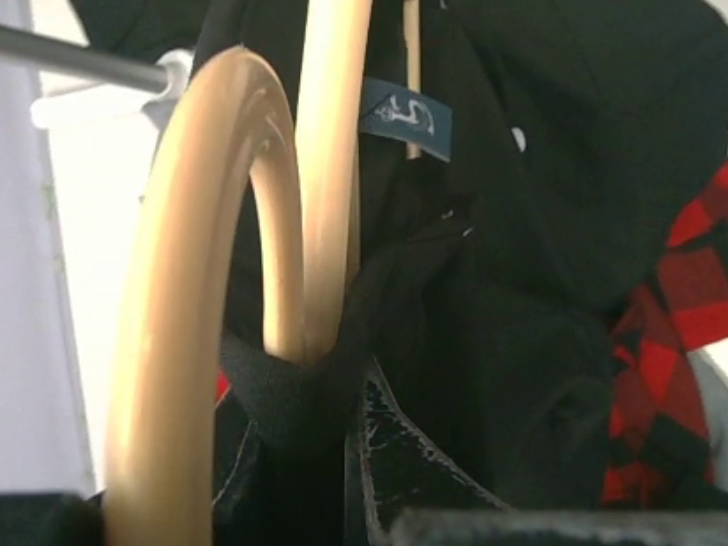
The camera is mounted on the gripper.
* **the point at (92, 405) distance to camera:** 72.4cm
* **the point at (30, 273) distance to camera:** 71.3cm
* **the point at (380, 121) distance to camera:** 16.2cm
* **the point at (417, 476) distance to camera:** 8.3cm
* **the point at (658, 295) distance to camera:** 43.0cm
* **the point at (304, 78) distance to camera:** 13.1cm
